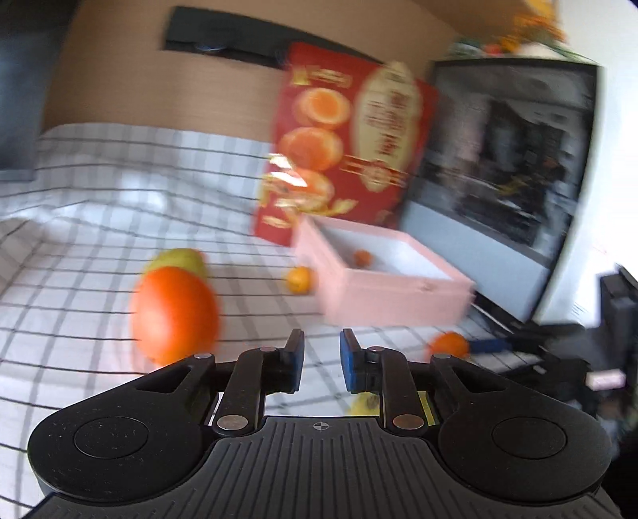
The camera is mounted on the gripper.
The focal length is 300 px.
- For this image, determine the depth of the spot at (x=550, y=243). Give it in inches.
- Roughly 16.7 in.
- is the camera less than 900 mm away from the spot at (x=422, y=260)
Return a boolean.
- True
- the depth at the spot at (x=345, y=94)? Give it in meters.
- Roughly 0.430 m.
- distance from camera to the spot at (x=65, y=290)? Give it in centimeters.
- Roughly 23.0 cm.
